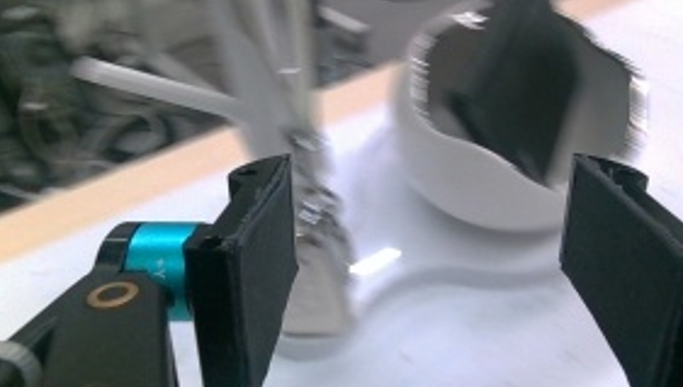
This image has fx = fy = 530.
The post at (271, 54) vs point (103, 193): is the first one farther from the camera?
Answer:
no
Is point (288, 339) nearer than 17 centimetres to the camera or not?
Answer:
no
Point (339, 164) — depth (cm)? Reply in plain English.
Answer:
37.2 centimetres.
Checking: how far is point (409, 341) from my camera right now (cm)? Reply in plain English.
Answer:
Depth: 26.8 centimetres.
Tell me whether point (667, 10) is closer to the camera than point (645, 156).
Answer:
no
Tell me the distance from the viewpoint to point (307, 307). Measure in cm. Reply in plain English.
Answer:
Close to 25.8 centimetres.
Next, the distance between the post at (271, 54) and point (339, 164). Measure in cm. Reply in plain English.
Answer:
They're about 19.5 centimetres apart.
